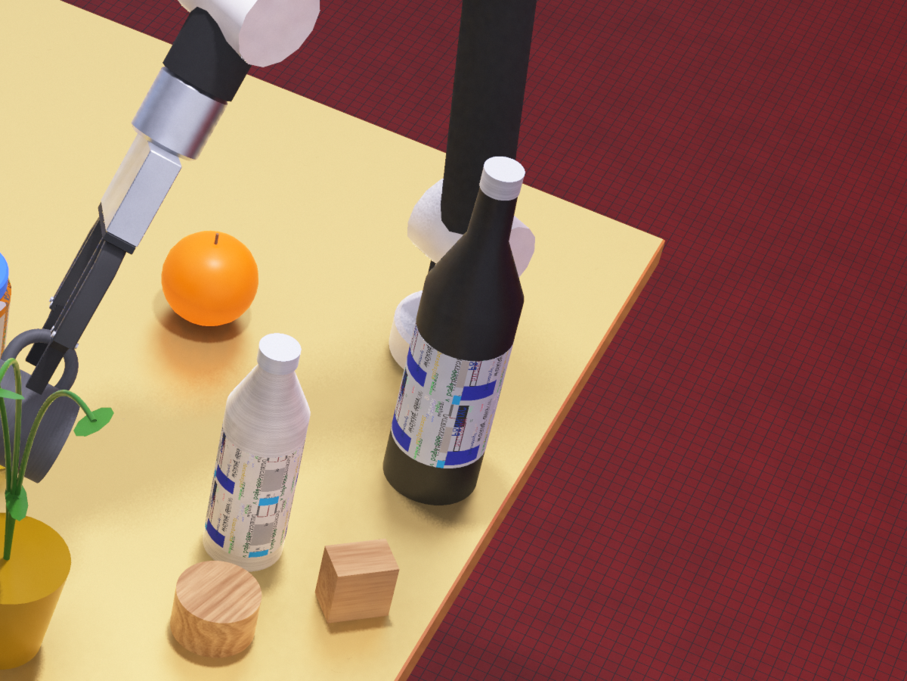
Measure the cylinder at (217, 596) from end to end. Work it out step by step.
Real span ≈ 7.1 cm
Endpoints: (207, 656), (224, 561)
Span in the image = √((224 − 207)² + (656 − 561)²) = 97 px
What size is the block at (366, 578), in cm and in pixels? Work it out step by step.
Real span ≈ 6.4 cm
Endpoints: (316, 585), (398, 575)
Span in the image = √((398 − 316)² + (585 − 575)²) = 83 px
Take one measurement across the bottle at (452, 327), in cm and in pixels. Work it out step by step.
Real span ≈ 7.5 cm
Endpoints: (416, 318), (513, 342)
Span in the image = √((513 − 416)² + (342 − 318)²) = 100 px
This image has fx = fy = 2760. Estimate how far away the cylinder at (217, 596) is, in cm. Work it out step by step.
Depth = focal length × real span / span in the image = 2760 × 7.1 / 97 = 202.0 cm
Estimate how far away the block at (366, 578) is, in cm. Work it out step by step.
Depth = focal length × real span / span in the image = 2760 × 6.4 / 83 = 212.8 cm
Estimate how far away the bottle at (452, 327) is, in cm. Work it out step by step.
Depth = focal length × real span / span in the image = 2760 × 7.5 / 100 = 207.0 cm
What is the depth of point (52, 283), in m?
2.267
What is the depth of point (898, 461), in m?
3.558
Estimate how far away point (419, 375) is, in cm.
208.1
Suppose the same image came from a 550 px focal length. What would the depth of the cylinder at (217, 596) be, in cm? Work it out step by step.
Depth = focal length × real span / span in the image = 550 × 7.1 / 97 = 40.3 cm
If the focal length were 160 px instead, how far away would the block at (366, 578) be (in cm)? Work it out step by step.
Depth = focal length × real span / span in the image = 160 × 6.4 / 83 = 12.3 cm
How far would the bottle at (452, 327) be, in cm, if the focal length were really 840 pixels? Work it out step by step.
Depth = focal length × real span / span in the image = 840 × 7.5 / 100 = 63.0 cm
